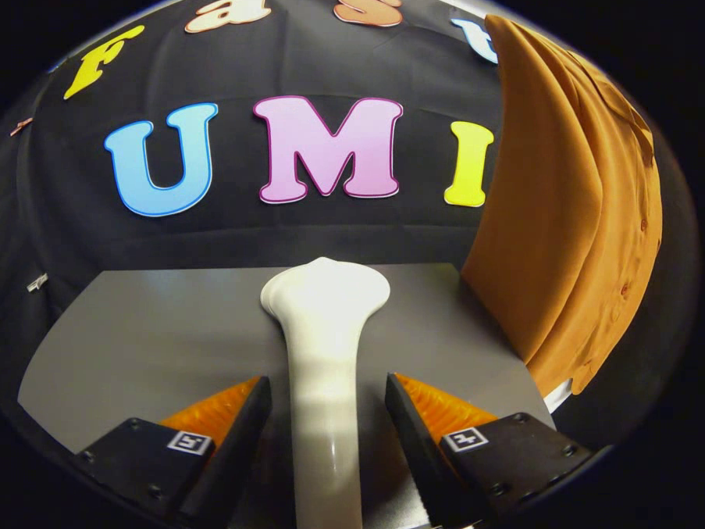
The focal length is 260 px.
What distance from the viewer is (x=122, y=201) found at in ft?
1.45

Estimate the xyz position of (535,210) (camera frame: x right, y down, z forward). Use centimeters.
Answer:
(13.5, -4.6, 14.8)

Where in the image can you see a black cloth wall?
(57, 209)

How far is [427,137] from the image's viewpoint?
57.6 cm

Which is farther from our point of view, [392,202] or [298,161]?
[392,202]

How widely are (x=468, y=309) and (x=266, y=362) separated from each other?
0.20 m

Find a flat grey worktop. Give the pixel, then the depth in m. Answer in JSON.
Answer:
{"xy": [151, 341], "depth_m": 0.167}

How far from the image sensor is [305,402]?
12.1cm

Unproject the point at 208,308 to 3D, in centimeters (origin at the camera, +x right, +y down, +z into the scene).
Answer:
(-14.2, 4.9, 22.1)

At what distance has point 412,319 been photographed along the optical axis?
22.7 cm

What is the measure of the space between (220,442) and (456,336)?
0.664 ft

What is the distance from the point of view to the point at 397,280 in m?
0.29

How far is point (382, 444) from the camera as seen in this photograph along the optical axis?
0.383 feet

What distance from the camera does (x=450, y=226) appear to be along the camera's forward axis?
0.73 metres

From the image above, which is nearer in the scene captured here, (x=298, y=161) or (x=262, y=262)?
(x=298, y=161)

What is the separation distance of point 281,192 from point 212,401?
0.55 m

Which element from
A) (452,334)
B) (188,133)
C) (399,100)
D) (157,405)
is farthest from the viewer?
(399,100)

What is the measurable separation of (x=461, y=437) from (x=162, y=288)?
322 millimetres

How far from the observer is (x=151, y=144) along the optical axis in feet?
1.31
